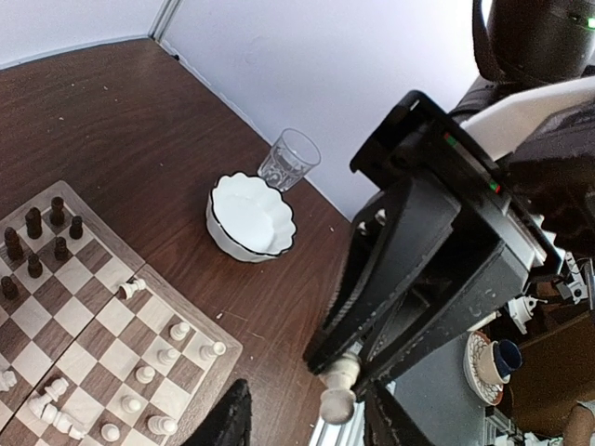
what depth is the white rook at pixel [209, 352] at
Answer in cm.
28.6

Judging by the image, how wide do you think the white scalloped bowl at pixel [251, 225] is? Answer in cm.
13.3

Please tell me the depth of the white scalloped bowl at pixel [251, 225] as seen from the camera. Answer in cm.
46.4

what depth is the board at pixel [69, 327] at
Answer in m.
0.218

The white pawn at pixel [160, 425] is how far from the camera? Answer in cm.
22.4

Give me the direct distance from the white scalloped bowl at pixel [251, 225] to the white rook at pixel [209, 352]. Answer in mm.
220

